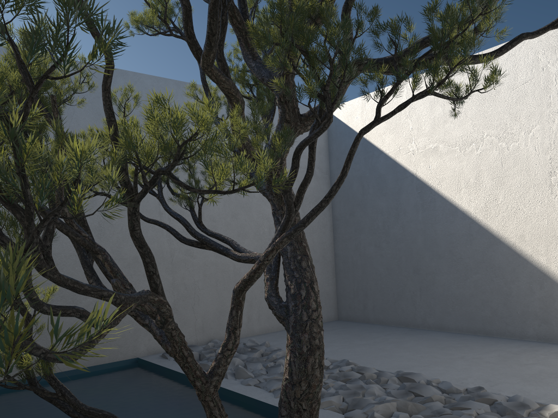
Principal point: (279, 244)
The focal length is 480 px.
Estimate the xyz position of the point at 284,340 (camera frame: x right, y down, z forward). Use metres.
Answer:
(0.05, 1.01, 5.04)

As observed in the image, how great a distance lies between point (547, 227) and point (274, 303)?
3.28m

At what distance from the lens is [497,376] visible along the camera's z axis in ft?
10.8

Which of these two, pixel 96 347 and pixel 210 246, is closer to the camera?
pixel 210 246

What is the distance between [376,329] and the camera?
5428mm

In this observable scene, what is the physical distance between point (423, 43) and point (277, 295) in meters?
1.10

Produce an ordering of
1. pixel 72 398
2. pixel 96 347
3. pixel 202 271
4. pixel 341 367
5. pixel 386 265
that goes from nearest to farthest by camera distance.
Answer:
pixel 72 398
pixel 341 367
pixel 96 347
pixel 202 271
pixel 386 265

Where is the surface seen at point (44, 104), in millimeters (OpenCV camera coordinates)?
(-889, -529, 1830)

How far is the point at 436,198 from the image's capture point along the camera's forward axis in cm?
508

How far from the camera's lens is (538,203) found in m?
4.28

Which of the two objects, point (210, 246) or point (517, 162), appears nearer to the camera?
point (210, 246)

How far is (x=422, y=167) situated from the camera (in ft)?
17.1

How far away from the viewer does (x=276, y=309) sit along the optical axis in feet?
6.55

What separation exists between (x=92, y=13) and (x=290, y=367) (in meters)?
1.55

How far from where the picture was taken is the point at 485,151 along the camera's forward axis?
15.2ft

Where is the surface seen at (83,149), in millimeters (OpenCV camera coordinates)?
(-260, -126, 642)

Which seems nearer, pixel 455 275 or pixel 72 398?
pixel 72 398

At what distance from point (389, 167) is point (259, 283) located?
200 centimetres

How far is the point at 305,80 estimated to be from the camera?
4.13 feet

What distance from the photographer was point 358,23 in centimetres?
151

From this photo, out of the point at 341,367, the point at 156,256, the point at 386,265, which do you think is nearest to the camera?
the point at 341,367

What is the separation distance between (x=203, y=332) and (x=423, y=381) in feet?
8.27

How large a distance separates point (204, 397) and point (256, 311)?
378 cm
